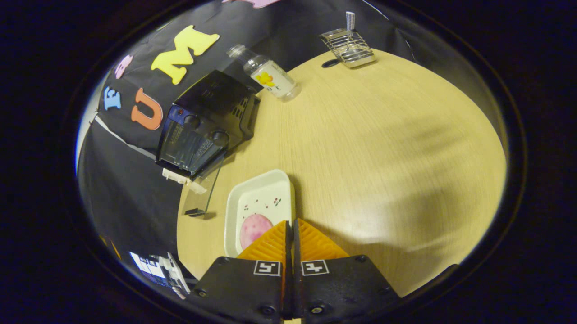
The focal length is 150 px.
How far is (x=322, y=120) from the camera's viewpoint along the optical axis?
0.682ft

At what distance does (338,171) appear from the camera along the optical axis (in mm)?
155

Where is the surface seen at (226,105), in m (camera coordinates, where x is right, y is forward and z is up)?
(-0.151, 0.291, 0.158)

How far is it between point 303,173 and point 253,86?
0.56m

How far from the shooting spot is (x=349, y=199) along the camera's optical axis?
132 millimetres

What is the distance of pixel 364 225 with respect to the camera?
10.9 centimetres

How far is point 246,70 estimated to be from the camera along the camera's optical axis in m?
0.23

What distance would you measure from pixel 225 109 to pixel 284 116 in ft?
0.46

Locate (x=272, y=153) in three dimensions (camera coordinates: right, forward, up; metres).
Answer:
(-0.030, 0.250, 0.023)

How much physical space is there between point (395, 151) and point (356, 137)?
53 millimetres

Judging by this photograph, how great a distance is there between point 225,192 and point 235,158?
0.10 metres

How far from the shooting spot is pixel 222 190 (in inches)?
12.53

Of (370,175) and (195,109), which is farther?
(195,109)

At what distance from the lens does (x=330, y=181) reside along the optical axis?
156mm

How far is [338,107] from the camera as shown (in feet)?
0.65

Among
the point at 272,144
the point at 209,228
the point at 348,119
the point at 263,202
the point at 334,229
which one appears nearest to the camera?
the point at 334,229

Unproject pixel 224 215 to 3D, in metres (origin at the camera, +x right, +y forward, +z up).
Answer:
(-0.138, 0.268, -0.121)

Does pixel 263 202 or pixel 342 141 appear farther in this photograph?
pixel 263 202

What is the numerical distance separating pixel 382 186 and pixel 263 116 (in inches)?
12.75

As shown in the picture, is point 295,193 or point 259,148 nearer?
point 295,193

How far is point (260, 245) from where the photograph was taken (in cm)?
9.4

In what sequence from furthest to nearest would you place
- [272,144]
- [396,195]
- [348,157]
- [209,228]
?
[209,228] → [272,144] → [348,157] → [396,195]

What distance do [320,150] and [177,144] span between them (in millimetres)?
497
